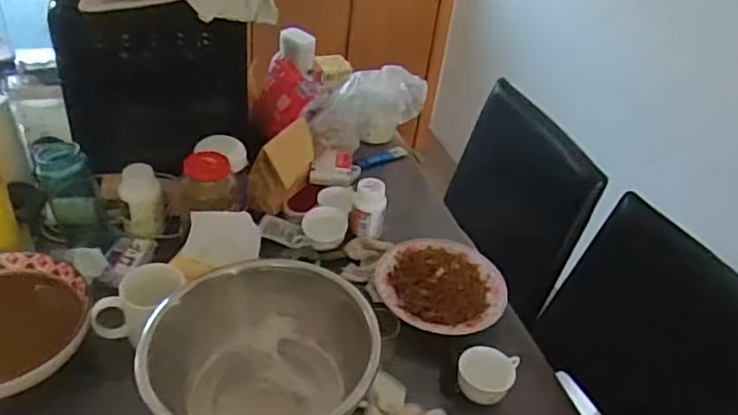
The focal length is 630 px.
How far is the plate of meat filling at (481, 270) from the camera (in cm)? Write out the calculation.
Endpoints: (375, 287), (506, 287)
Actual size ≈ 19.1 cm
Size in pixels = 506 - 375 = 131 px
Depth = focal length × actual size / size in pixels = 630 × 19.1 / 131 = 91.9 cm
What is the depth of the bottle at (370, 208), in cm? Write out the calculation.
Endpoints: (374, 177), (361, 237)
Actual size ≈ 9.5 cm
Size in pixels = √((374 - 361)² + (237 - 177)²) = 61 px
Depth = focal length × actual size / size in pixels = 630 × 9.5 / 61 = 98.1 cm
